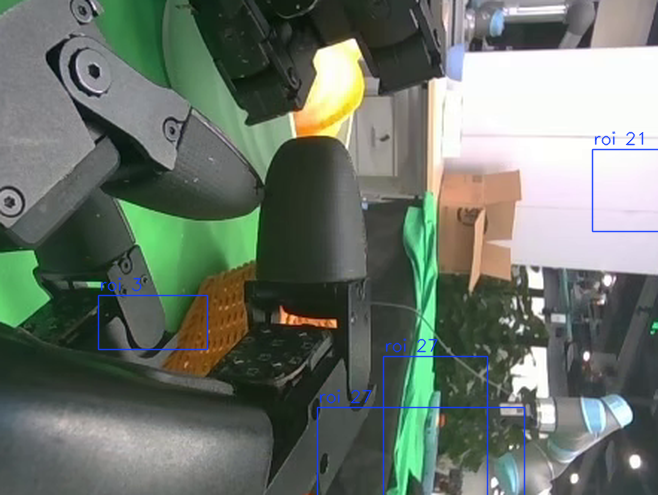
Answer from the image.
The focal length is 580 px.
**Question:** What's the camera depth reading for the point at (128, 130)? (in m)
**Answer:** 0.11 m

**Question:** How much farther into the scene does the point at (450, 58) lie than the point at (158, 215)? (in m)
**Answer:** 1.80 m

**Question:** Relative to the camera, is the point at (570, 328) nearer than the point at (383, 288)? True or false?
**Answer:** false

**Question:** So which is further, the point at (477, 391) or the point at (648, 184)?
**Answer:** the point at (477, 391)

